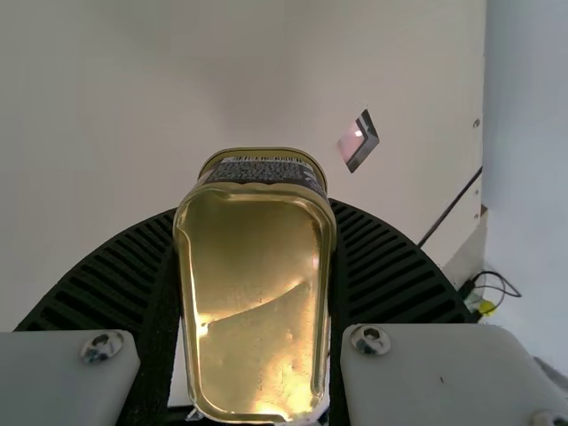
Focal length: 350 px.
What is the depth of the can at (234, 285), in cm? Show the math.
True size ≈ 4.4 cm
Edges: (181, 285), (327, 285)
Size in pixels = 327 − 181 = 146 px
Distance = focal length × true size ÷ size in pixels = 350 × 4.4 ÷ 146 = 10.5 cm
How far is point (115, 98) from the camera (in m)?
0.20
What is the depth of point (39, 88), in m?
0.17
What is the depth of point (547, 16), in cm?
40.4
